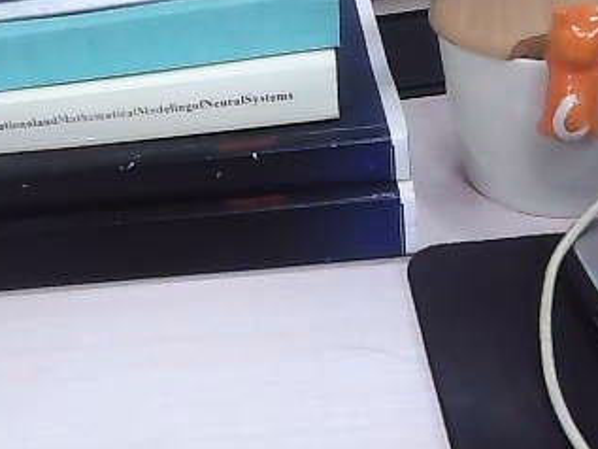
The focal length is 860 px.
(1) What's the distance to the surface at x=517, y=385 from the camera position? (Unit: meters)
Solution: 0.289 m
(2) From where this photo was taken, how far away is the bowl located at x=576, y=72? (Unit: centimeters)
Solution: 30.9 cm
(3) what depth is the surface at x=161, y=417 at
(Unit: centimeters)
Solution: 29.1 cm
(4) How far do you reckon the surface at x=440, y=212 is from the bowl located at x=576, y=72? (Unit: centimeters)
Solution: 8.9 cm
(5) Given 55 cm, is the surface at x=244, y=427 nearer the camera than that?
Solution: Yes
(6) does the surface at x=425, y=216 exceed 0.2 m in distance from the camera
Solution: Yes
